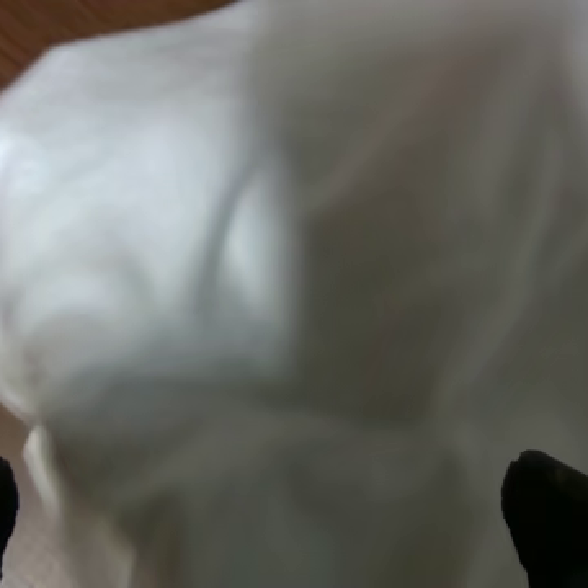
How far to go forward till I'm level with the cloth seen at (x=347, y=244) in centimeters? -> 10.3 cm from the fingertips.
Does aligning the hand with the cloth seen at (x=347, y=244) involve moving right? (yes/no) -> yes
